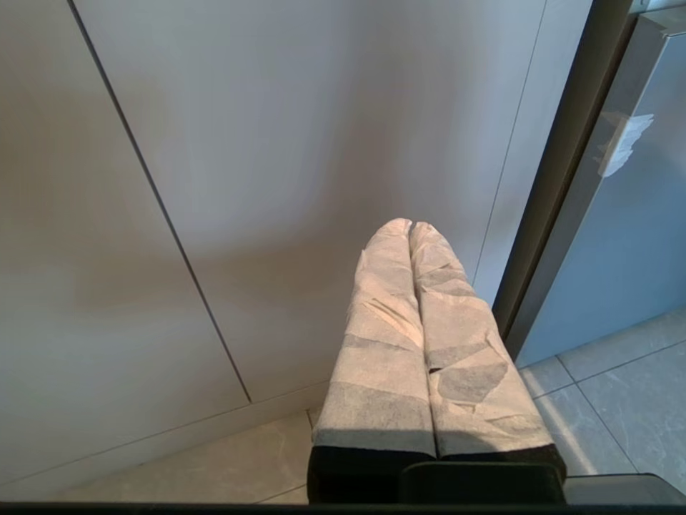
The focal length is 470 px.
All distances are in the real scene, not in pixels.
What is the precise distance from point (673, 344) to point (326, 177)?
3.388 feet

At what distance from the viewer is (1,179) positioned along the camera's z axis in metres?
0.434

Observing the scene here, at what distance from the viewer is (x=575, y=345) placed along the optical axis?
1072 mm

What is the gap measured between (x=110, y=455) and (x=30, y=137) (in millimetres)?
665

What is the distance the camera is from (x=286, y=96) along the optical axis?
47.6cm

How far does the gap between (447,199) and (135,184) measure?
410mm

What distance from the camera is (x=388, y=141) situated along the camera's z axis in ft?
1.848

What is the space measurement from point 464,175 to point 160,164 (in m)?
0.393

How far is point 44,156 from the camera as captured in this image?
1.420 feet

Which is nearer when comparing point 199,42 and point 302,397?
point 199,42

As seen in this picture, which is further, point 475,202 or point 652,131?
point 475,202

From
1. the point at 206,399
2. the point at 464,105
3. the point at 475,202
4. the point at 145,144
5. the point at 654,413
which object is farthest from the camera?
the point at 654,413

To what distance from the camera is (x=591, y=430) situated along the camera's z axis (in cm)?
98.4

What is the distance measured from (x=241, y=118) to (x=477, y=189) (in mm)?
369

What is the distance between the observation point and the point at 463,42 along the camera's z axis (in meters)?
0.504

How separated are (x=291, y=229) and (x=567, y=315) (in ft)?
2.046

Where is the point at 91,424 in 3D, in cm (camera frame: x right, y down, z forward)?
(-40.3, 26.6, 76.7)

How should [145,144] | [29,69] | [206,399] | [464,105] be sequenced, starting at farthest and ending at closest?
[206,399]
[464,105]
[145,144]
[29,69]

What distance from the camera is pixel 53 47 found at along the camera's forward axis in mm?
377

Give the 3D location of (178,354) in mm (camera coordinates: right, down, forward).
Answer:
(-245, 143, 709)

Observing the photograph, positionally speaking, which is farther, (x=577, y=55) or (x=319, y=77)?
(x=577, y=55)

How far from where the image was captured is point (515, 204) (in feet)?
2.459

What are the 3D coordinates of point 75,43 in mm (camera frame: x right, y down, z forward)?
(-209, -167, 380)
